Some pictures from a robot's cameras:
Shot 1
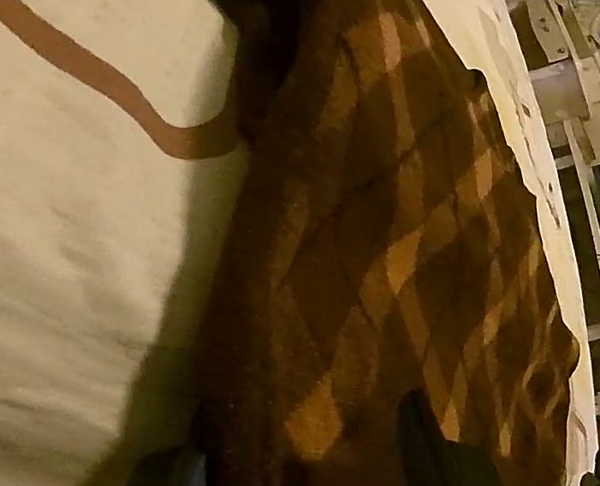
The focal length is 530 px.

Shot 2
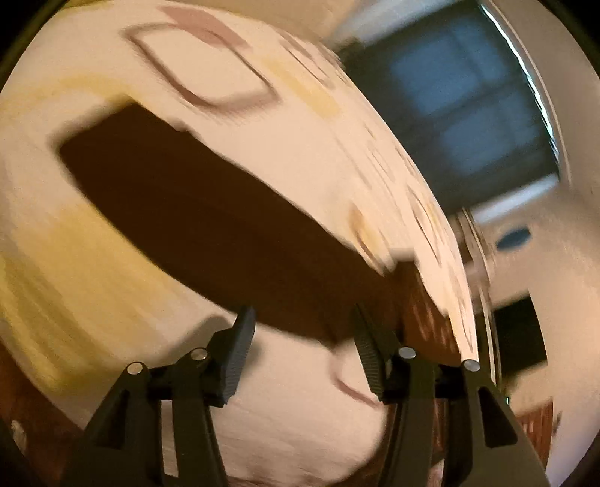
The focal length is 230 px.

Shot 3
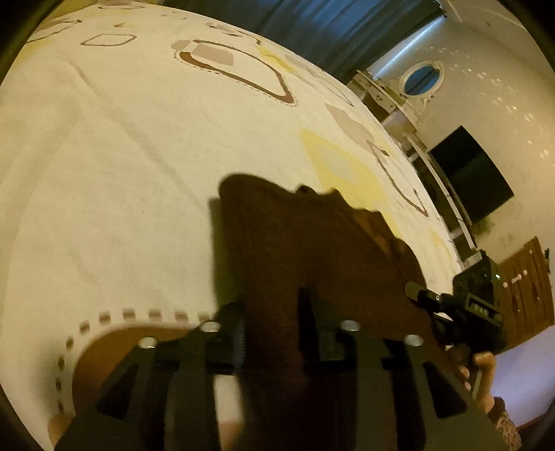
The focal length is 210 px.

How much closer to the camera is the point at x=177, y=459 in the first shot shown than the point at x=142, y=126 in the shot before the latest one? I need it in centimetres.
3.6 cm
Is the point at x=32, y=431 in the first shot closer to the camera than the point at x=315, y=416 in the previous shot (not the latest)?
yes
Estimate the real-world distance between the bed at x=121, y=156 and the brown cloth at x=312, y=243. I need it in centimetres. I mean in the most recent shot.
14.7 cm
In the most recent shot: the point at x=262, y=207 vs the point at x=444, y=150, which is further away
the point at x=444, y=150
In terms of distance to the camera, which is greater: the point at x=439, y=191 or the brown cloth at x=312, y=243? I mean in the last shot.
the point at x=439, y=191
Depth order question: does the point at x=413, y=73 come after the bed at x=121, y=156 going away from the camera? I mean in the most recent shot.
yes
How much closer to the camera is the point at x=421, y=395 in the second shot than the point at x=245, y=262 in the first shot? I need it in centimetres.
6.2 cm
